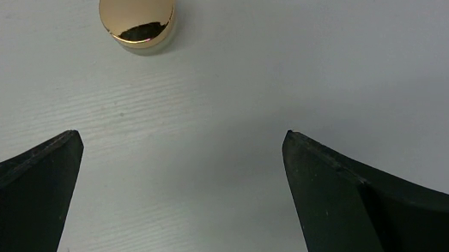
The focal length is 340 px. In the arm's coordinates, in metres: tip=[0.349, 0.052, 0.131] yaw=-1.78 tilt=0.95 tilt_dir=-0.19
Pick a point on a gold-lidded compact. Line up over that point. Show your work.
Gold-lidded compact: pixel (137, 9)
Going straight down, the gripper lands at: (187, 131)
Error right in the image ≈ -0.034 m
Error up in the image ≈ 0.088 m
Image right, in the arm's axes = (cos(yaw), sin(yaw)) = (cos(-1.78), sin(-1.78)) = (-0.208, -0.978)
Image up, in the arm's axes = (-sin(yaw), cos(yaw)) = (0.978, -0.208)
Move = error right × image right + error up × image up = -0.034 × (-0.208, -0.978) + 0.088 × (0.978, -0.208) = (0.093, 0.015) m
Target = tip + move = (0.349, 0.052) + (0.093, 0.015) = (0.442, 0.067) m
Distance to move = √(0.093² + 0.015²) = 0.094 m
Lined up before the move (within 0.02 m)? 0.094 ≥ 0.02, so no
